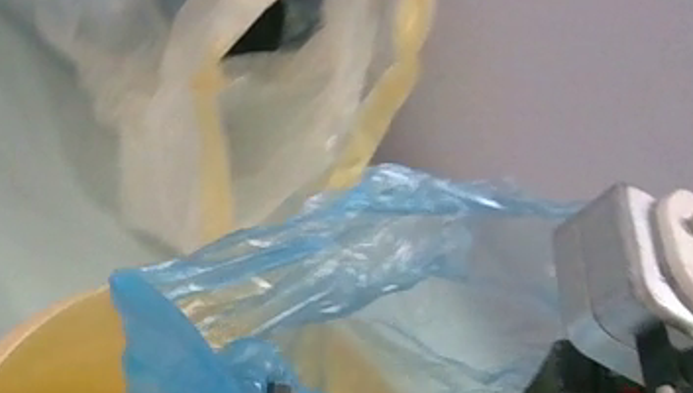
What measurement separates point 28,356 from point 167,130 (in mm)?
302

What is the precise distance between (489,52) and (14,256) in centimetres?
45.5

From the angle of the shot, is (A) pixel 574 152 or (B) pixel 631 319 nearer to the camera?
(B) pixel 631 319

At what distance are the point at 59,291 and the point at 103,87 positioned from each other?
158 millimetres

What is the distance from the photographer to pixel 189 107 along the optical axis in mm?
563

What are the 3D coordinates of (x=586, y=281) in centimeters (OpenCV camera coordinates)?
(5.8, 2.1, 20.9)

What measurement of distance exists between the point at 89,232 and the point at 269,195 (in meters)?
0.165

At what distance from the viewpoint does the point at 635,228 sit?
205mm

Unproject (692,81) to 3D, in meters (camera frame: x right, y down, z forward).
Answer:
(0.276, -0.090, 0.719)

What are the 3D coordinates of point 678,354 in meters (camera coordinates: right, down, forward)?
(0.074, 0.036, 0.194)

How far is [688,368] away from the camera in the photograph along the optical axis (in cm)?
19.3

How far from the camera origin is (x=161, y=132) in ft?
1.920

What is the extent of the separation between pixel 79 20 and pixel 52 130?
0.086 m

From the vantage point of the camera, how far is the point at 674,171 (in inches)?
29.66

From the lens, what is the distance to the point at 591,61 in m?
0.751

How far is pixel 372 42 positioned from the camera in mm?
761

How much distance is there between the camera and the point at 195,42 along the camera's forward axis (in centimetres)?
60.5

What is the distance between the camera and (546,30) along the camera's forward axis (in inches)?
29.91
